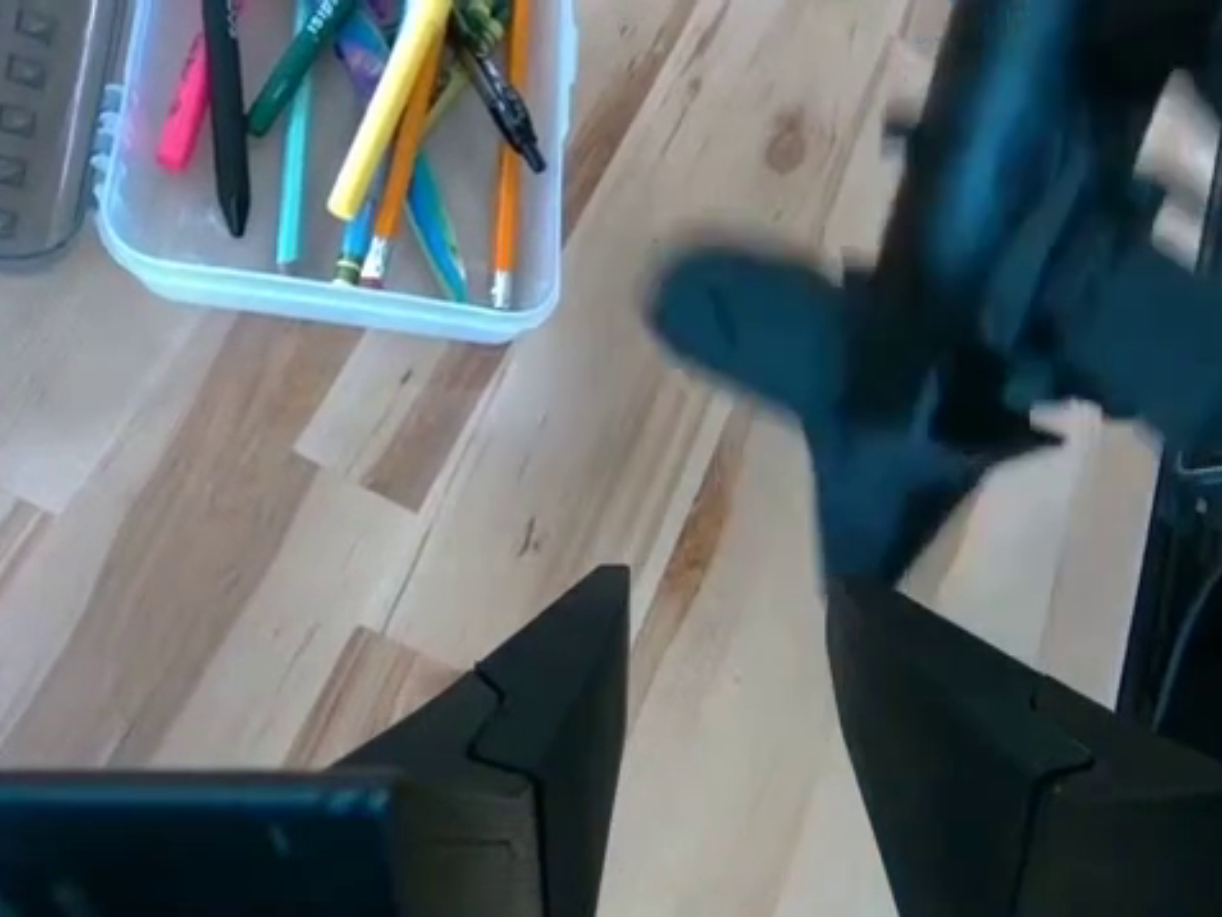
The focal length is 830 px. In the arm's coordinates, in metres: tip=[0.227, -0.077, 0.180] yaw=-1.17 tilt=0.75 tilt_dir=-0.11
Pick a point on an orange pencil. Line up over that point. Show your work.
Orange pencil: at (505, 219)
Going straight down, the gripper lands at: (465, 674)
Error right in the image ≈ 0.001 m
Error up in the image ≈ 0.160 m
Image right, in the arm's axes = (cos(yaw), sin(yaw)) = (cos(-1.17), sin(-1.17)) = (0.390, -0.921)
Image up, in the arm's axes = (-sin(yaw), cos(yaw)) = (0.921, 0.390)
Move = error right * image right + error up * image up = 0.001 * (0.390, -0.921) + 0.160 * (0.921, 0.390) = (0.148, 0.061) m
Target = tip + move = (0.227, -0.077) + (0.148, 0.061) = (0.375, -0.016) m
Distance to move = sqrt(0.148^2 + 0.061^2) = 0.160 m
Already lined up (within 0.02 m)? 0.160 >= 0.02, so no
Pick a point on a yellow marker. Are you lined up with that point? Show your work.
Yellow marker: at (395, 116)
Going straight down, the gripper lands at: (465, 674)
Error right in the image ≈ -0.042 m
Error up in the image ≈ 0.174 m
Image right, in the arm's axes = (cos(yaw), sin(yaw)) = (cos(-1.17), sin(-1.17)) = (0.390, -0.921)
Image up, in the arm's axes = (-sin(yaw), cos(yaw)) = (0.921, 0.390)
Move = error right * image right + error up * image up = -0.042 * (0.390, -0.921) + 0.174 * (0.921, 0.390) = (0.144, 0.107) m
Target = tip + move = (0.227, -0.077) + (0.144, 0.107) = (0.371, 0.030) m
Distance to move = sqrt(0.144^2 + 0.107^2) = 0.179 m
Lined up (within 0.02 m)? 0.179 >= 0.02, so no
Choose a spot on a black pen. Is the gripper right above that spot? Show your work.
Black pen: at (226, 116)
Going straight down, the gripper lands at: (465, 674)
Error right in the image ≈ -0.092 m
Error up in the image ≈ 0.173 m
Image right, in the arm's axes = (cos(yaw), sin(yaw)) = (cos(-1.17), sin(-1.17)) = (0.390, -0.921)
Image up, in the arm's axes = (-sin(yaw), cos(yaw)) = (0.921, 0.390)
Move = error right * image right + error up * image up = -0.092 * (0.390, -0.921) + 0.173 * (0.921, 0.390) = (0.123, 0.152) m
Target = tip + move = (0.227, -0.077) + (0.123, 0.152) = (0.350, 0.075) m
Distance to move = sqrt(0.123^2 + 0.152^2) = 0.196 m
Lined up (within 0.02 m)? 0.196 >= 0.02, so no
